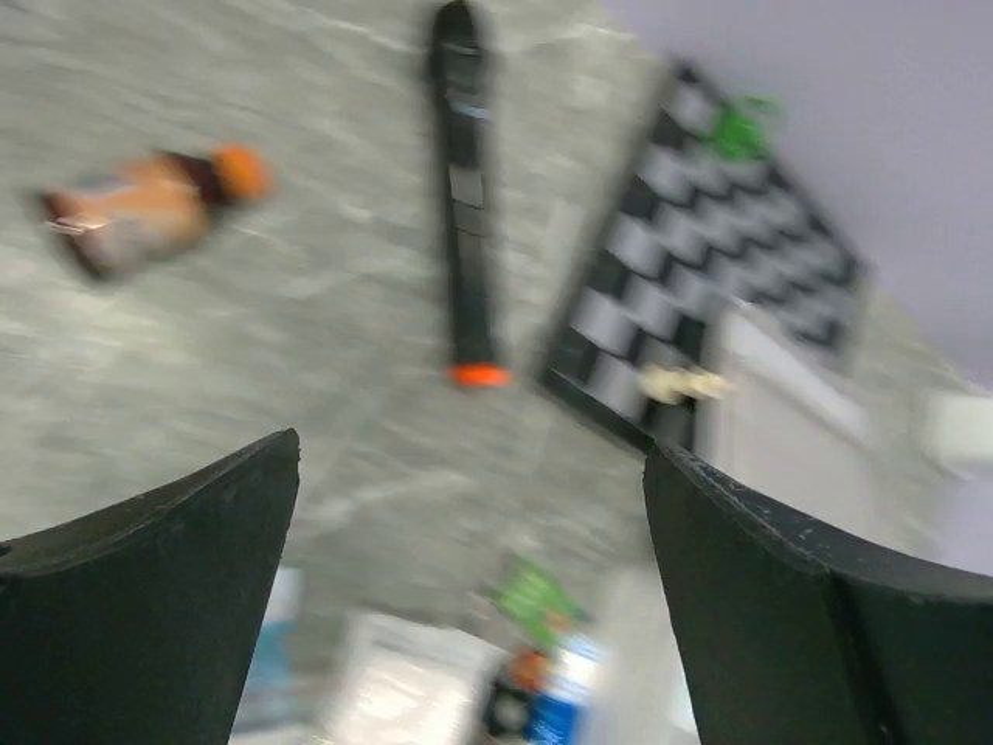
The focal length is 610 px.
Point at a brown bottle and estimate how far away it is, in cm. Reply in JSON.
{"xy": [132, 216], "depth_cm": 27.7}
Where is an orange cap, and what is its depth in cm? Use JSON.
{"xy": [242, 171], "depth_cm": 32.1}
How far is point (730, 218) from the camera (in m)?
0.53
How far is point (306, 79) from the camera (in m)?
0.36
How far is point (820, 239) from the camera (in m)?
0.60
